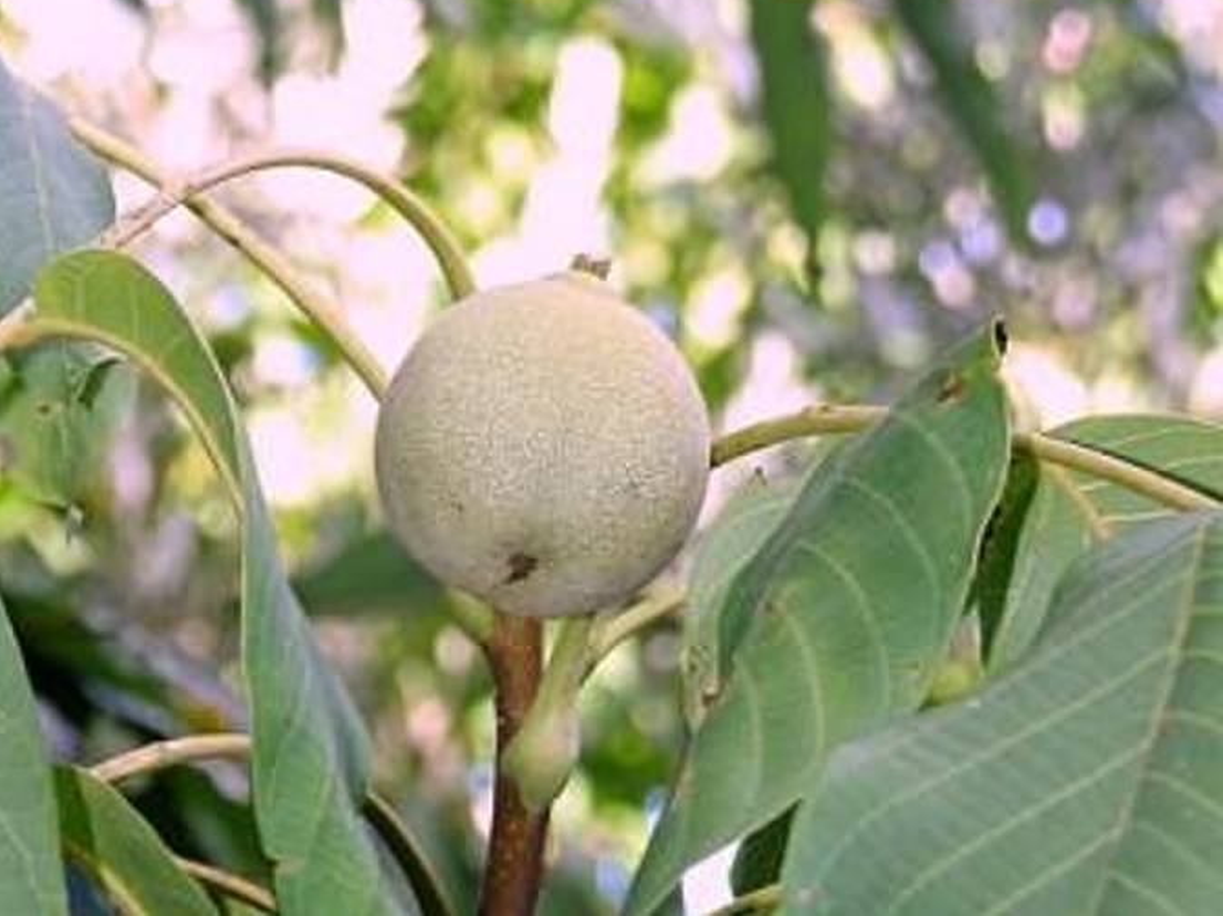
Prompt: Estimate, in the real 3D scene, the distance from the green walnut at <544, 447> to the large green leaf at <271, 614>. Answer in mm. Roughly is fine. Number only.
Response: 74

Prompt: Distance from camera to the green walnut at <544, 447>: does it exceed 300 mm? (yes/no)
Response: yes

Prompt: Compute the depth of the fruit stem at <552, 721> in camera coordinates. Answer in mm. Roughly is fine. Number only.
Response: 603

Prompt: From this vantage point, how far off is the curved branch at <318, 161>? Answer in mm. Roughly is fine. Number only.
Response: 641

